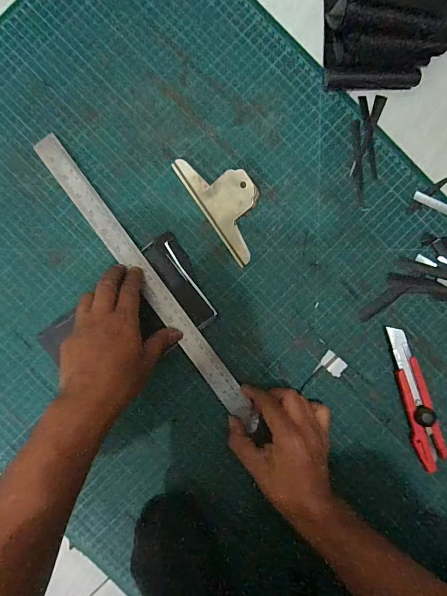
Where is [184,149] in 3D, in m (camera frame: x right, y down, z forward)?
(-0.047, -0.174, 0.401)

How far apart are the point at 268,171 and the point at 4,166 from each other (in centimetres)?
30.9

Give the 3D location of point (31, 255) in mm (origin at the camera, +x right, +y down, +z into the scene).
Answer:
(-228, -51, 401)

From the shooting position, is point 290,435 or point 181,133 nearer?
point 290,435

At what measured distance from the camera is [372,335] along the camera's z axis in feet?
1.347

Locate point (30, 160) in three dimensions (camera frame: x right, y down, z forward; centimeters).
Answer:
(-22.5, -16.0, 39.3)

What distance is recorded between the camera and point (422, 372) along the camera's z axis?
0.405 m

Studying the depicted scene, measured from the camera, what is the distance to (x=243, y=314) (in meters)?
0.408

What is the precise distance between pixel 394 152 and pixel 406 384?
0.271 meters

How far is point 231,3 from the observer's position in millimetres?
394

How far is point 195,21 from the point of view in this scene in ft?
1.290

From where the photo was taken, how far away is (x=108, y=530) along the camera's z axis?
410 millimetres

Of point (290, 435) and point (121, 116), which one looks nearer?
point (290, 435)

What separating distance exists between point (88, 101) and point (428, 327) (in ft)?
1.570

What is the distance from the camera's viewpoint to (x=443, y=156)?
1.344ft

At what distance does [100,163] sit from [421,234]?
384 millimetres

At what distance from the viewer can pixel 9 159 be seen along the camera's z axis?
0.394 metres

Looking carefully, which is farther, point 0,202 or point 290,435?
point 0,202

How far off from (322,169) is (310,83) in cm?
9.8

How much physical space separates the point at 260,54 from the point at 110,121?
0.191 m

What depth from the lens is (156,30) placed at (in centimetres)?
39.2
